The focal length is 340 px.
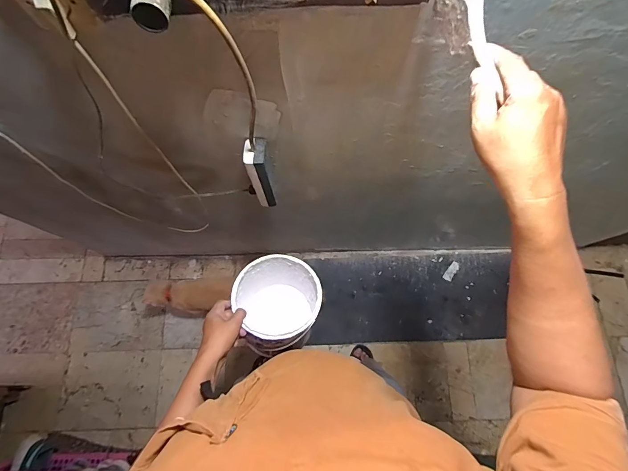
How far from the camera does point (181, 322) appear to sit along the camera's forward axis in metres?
1.63

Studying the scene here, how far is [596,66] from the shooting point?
20.28 inches

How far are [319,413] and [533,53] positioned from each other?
560 mm

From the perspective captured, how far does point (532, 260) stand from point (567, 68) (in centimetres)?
38.7

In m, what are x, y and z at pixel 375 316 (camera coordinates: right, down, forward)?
(0.279, 0.367, 1.535)

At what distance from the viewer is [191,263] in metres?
1.66

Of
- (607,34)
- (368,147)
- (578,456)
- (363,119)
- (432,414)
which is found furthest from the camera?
(432,414)

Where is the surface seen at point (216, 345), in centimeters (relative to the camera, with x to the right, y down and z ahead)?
(-17.4, 19.6, 60.6)

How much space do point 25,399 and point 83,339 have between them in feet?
1.14

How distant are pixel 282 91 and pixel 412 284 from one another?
1219mm

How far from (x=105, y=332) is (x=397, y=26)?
178.7 centimetres

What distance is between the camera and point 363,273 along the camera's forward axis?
1.58 meters

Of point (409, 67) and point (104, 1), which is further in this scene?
point (409, 67)

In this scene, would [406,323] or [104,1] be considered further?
[406,323]

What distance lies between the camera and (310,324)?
694mm

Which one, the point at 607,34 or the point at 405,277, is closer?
the point at 607,34

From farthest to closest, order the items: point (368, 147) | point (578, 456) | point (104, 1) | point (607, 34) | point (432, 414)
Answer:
point (432, 414) → point (368, 147) → point (607, 34) → point (104, 1) → point (578, 456)

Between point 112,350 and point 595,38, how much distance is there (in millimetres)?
1929

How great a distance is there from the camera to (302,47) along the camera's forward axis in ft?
1.58

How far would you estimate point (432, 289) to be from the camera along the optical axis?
156.1 centimetres

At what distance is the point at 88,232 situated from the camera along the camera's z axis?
1696 millimetres

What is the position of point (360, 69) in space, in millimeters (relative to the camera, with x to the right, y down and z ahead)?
(71, -251, 514)

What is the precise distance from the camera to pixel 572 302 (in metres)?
0.32
